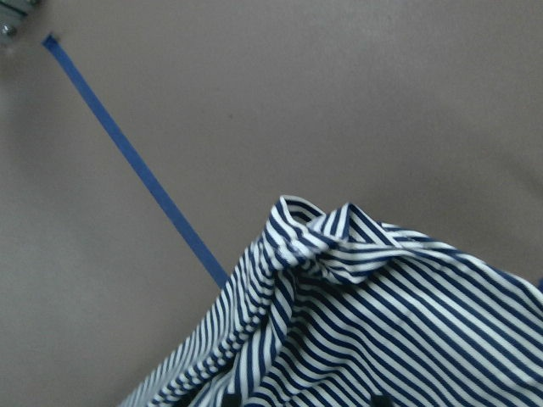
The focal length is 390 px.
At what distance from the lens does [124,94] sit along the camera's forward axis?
10.96 inches

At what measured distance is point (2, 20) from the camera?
0.971 ft

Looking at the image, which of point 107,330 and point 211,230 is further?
point 107,330

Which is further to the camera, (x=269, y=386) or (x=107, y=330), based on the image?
(x=107, y=330)

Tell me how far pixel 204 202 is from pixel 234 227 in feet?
0.09

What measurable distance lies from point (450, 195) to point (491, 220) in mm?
23

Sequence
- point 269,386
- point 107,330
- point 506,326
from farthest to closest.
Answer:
point 107,330 > point 269,386 > point 506,326

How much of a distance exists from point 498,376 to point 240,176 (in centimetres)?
17.1

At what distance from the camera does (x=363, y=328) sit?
19.9 cm

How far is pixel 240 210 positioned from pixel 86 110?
0.14 meters

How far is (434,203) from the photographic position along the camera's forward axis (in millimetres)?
207

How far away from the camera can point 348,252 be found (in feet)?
0.64

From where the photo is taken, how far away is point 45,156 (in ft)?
0.99

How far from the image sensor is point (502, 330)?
185mm

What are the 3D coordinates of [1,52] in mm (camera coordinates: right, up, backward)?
(-222, 123, -319)

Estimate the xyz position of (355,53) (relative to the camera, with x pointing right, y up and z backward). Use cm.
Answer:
(4.7, 8.4, -22.2)

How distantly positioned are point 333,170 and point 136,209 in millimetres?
140

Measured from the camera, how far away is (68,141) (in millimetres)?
295

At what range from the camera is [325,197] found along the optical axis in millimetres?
227

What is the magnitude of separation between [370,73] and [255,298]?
139mm

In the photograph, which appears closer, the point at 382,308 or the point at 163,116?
the point at 382,308

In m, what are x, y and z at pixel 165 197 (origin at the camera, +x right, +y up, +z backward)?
(-0.072, 0.003, -0.266)

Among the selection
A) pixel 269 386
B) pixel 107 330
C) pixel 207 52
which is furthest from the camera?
pixel 107 330
